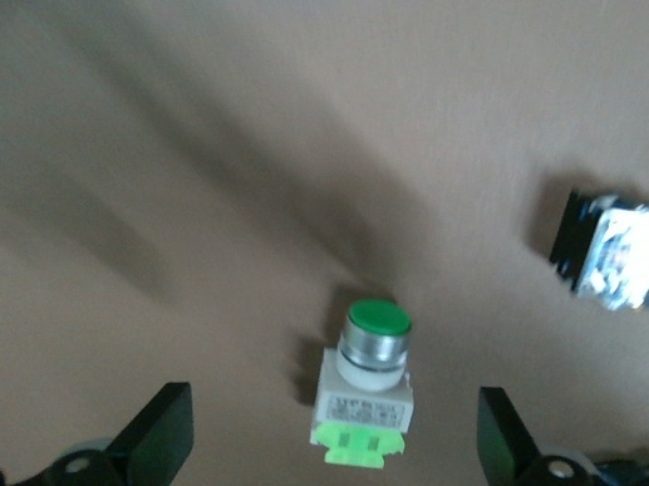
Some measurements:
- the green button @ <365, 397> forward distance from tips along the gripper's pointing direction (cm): 2.0
